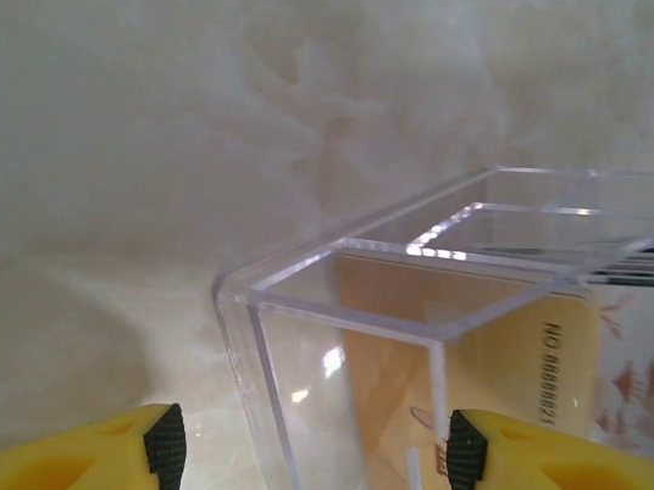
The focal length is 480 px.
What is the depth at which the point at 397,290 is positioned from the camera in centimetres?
11.0

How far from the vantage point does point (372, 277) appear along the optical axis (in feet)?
0.37

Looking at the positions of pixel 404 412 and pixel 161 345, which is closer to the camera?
pixel 161 345

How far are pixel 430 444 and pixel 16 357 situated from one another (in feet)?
0.31

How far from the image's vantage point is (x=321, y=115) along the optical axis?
0.11 m

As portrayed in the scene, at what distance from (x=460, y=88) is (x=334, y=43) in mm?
45

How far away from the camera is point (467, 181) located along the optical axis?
14.5 centimetres

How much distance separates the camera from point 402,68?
0.12 m

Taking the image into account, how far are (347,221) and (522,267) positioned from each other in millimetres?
43

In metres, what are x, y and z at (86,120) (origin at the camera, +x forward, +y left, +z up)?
(0.080, 0.041, 0.021)

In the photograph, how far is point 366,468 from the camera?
0.15 m

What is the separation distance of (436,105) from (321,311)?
6.2cm

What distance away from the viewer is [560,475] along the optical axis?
7.0cm

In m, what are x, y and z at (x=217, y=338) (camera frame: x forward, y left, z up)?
(0.105, 0.024, -0.021)

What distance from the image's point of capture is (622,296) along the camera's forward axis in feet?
0.31

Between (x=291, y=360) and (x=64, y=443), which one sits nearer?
(x=64, y=443)

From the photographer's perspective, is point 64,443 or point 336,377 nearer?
point 64,443

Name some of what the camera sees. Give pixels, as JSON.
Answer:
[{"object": "clear case", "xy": [419, 312]}]
